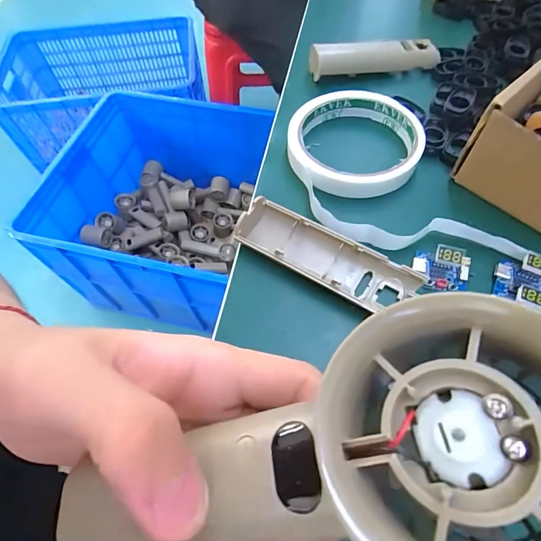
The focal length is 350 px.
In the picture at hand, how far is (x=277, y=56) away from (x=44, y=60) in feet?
2.820

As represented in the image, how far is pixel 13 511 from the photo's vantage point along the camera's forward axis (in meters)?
0.262

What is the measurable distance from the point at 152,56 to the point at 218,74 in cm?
23.1

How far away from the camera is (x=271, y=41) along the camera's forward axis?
740 millimetres

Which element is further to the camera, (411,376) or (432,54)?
(432,54)

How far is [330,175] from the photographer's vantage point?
225mm

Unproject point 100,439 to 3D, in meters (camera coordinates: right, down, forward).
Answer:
(-0.041, 0.040, 0.084)

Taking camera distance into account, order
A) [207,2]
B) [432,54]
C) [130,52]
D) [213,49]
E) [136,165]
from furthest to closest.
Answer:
[130,52], [136,165], [213,49], [207,2], [432,54]

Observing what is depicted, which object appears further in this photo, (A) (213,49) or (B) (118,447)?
(A) (213,49)

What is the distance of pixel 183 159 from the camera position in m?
1.012

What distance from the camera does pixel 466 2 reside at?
1.113 feet

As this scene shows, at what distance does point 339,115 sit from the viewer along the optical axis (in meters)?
0.274

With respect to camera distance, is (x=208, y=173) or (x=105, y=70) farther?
(x=105, y=70)

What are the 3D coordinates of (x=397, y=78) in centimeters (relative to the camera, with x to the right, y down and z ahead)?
(10.8, -16.4, 30.0)

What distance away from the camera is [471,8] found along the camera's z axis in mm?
334

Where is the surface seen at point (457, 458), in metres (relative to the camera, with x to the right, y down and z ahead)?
(0.040, 0.040, 0.075)

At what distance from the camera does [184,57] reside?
1.255 meters

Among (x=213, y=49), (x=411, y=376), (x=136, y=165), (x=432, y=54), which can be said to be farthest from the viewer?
(x=136, y=165)

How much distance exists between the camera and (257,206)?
0.697 ft

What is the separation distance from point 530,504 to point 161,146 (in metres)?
1.063

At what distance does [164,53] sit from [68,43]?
0.292m

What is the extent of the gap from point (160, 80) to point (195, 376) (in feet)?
4.567

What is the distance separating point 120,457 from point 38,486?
0.268 metres
